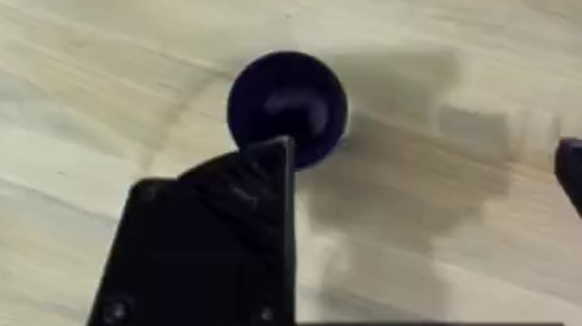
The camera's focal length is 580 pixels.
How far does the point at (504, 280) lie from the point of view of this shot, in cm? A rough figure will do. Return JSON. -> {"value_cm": 46}
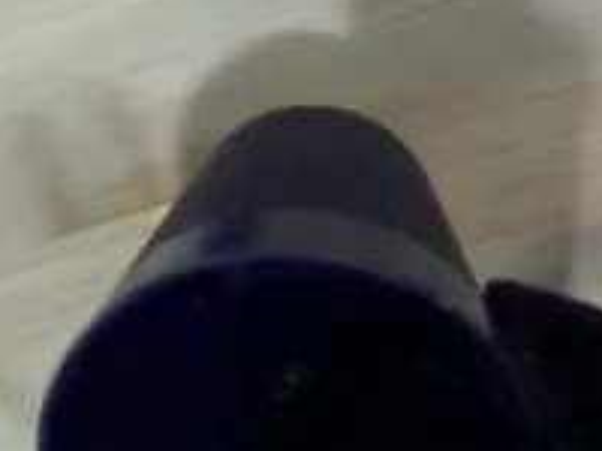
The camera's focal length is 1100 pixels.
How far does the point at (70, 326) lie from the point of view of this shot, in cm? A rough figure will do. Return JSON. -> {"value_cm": 40}
